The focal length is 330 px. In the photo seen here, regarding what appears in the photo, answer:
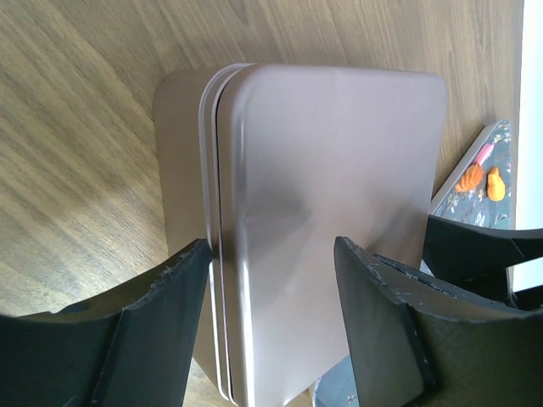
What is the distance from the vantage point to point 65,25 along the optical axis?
138mm

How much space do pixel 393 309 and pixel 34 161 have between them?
0.154 m

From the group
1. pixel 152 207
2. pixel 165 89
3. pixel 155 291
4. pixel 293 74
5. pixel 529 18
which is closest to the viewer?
pixel 155 291

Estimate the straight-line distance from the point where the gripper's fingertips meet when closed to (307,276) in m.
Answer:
0.037

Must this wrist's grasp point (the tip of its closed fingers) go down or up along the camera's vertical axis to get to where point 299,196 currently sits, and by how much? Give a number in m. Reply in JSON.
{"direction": "up", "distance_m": 0.022}

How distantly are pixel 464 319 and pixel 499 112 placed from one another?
20.44 inches

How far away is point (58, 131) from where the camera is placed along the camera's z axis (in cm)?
14.6

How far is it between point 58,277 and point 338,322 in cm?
15.8

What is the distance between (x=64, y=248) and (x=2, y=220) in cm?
2.8

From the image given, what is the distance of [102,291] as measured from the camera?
0.176m

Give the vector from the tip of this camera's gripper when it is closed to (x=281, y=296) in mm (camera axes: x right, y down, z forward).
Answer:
(5, 27, 14)

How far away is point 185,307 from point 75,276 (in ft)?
0.287

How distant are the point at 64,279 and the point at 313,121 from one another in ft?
0.470

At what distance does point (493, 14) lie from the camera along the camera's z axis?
381mm

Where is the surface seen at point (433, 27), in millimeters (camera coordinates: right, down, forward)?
(150, -169, 310)

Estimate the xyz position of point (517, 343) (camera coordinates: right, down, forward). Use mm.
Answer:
(32, 18, 43)

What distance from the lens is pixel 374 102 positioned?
6.87 inches

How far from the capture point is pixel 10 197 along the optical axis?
141mm

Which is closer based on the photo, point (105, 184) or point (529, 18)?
point (105, 184)

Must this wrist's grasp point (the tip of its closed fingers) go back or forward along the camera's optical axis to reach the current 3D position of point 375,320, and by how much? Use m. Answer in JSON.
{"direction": "back", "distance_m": 0.057}

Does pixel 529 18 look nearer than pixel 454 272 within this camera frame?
No

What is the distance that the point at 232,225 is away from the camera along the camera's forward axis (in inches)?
5.43

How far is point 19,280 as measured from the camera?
0.495 feet

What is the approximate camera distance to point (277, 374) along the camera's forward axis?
0.583 feet

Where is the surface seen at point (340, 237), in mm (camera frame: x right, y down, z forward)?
(30, 14, 149)

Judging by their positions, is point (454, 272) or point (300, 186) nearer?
point (300, 186)

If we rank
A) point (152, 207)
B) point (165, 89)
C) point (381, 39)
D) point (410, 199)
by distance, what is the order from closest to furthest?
point (165, 89) < point (152, 207) < point (410, 199) < point (381, 39)
